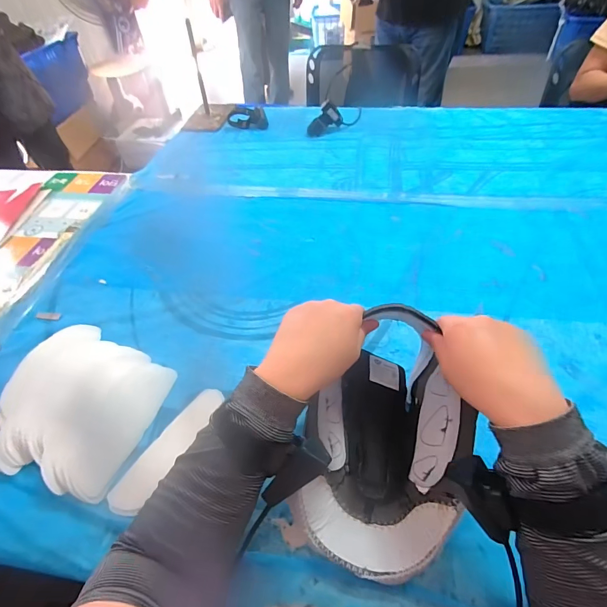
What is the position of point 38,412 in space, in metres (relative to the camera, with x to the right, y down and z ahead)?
(-0.347, 0.143, 0.485)

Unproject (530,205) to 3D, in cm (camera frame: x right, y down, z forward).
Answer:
(46.5, -20.1, 75.9)

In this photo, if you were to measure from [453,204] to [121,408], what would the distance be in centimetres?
71.9

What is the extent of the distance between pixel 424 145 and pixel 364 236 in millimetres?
407

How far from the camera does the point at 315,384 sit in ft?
1.094

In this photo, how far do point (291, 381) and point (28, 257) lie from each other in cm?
74.1

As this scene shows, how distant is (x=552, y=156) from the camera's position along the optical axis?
0.864 m

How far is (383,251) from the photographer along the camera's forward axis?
689mm

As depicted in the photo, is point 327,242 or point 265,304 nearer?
point 265,304

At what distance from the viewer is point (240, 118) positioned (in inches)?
44.50

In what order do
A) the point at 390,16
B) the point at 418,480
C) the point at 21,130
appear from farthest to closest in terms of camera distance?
the point at 390,16, the point at 21,130, the point at 418,480

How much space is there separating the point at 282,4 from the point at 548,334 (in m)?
2.521

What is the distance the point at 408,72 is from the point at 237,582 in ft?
5.924

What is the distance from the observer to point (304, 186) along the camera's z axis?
88.0cm

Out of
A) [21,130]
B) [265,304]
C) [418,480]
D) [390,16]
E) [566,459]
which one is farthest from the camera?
[390,16]

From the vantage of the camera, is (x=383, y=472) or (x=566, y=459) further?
(x=383, y=472)

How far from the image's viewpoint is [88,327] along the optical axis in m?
0.617

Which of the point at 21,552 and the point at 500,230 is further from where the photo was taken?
the point at 500,230

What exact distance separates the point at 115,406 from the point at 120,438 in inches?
1.73

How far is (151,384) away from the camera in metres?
0.535

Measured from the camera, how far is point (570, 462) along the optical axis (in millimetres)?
263

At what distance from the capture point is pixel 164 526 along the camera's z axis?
1.062 feet

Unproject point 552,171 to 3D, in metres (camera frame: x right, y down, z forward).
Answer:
(0.558, -0.296, 0.831)
